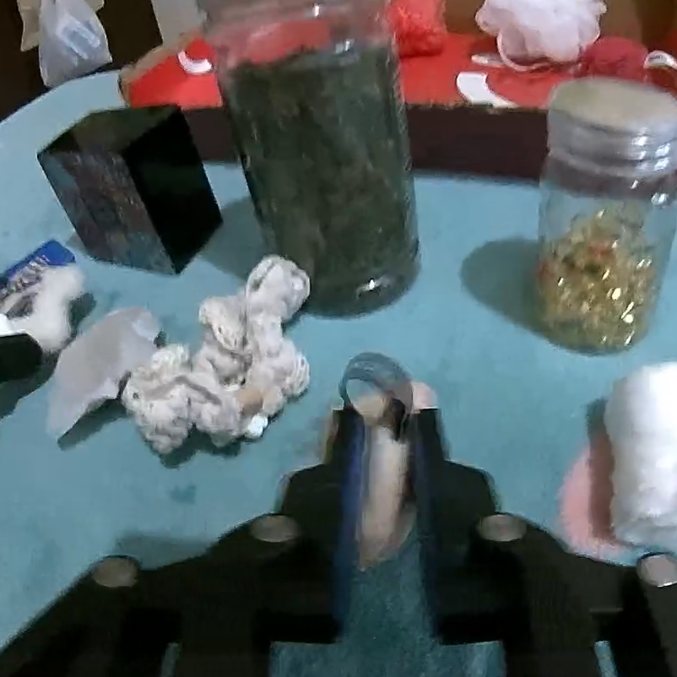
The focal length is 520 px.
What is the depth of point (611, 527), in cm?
11.6
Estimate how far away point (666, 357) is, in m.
0.153
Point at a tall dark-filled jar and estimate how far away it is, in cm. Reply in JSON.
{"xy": [295, 12], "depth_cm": 11.9}
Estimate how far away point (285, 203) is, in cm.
15.9
